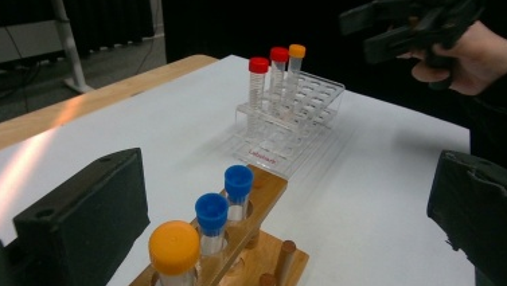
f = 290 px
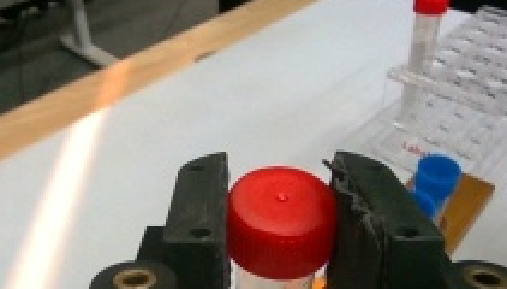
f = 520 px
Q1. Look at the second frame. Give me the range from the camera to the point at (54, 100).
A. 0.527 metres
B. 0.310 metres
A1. A.

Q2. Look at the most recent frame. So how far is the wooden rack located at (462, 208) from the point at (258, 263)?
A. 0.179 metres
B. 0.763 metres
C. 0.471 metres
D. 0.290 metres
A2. A.

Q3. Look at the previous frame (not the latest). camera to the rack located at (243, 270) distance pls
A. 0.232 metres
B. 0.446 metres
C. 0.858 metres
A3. A.

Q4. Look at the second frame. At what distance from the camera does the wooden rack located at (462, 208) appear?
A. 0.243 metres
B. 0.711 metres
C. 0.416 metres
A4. A.

